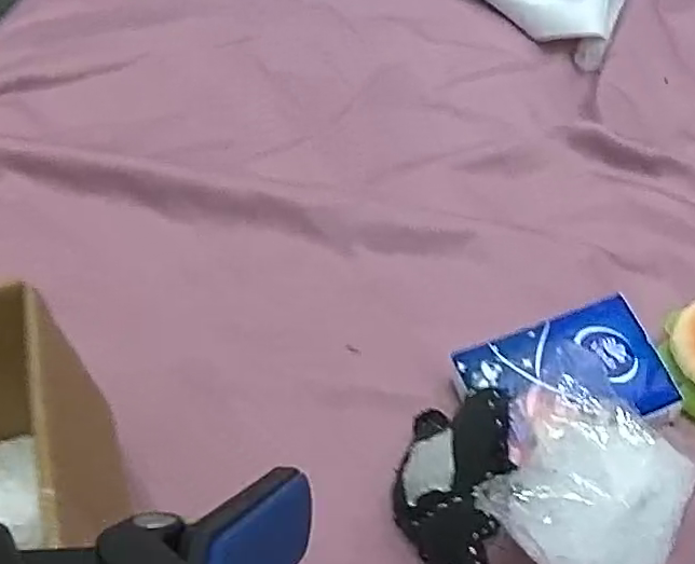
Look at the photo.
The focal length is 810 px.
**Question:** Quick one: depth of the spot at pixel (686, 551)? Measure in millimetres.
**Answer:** 259 millimetres

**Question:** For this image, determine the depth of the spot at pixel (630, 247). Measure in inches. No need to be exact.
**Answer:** 14 inches

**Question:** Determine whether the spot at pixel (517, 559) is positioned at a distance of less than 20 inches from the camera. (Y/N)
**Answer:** Y

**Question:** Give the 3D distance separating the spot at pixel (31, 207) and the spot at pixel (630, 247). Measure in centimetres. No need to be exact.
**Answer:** 29 centimetres

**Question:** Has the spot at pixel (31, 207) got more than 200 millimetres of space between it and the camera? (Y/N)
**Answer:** Y

